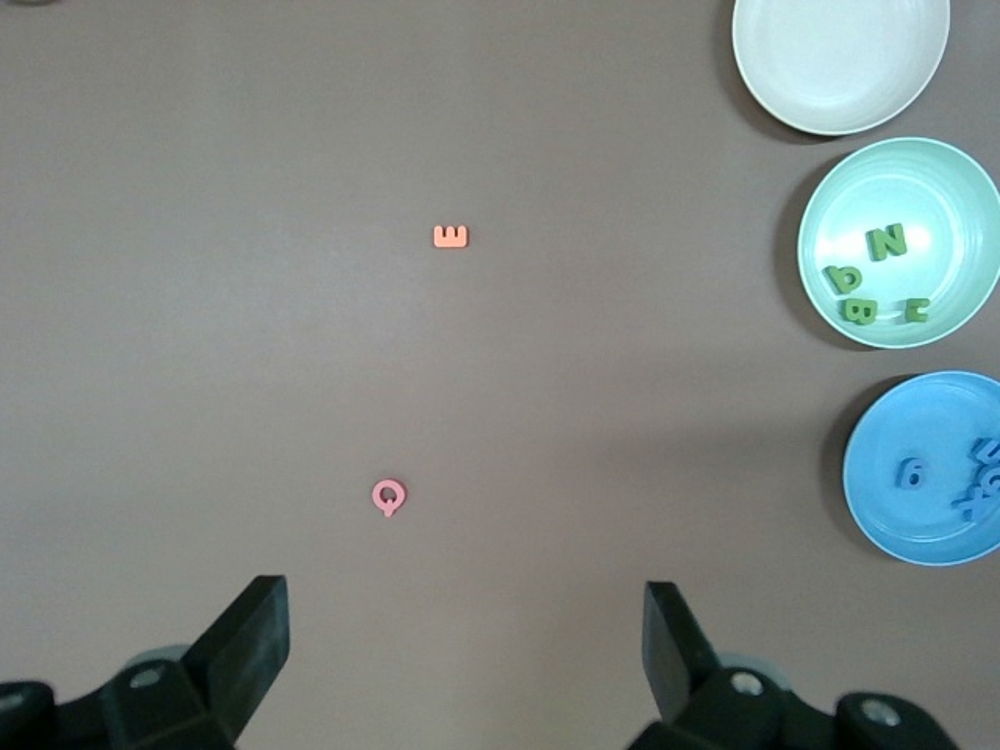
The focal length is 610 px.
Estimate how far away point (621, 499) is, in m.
0.629
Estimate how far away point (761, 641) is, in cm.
64.3
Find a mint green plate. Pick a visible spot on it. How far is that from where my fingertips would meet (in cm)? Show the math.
Where the fingertips would meet: pixel (466, 610), depth ~ 16.4 cm
Mint green plate: pixel (900, 222), depth ~ 59.0 cm
Forward = object depth - fingertip depth = 59.0 - 16.4 = 42.6 cm
Right of the fingertips ~ 40.0 cm
Down from the fingertips ~ -21.9 cm
Distance = sqrt(forward**2 + right**2 + down**2) = sqrt(42.6**2 + 40.0**2 + (-21.9)**2) = 62.4 cm
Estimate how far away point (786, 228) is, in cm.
59.8
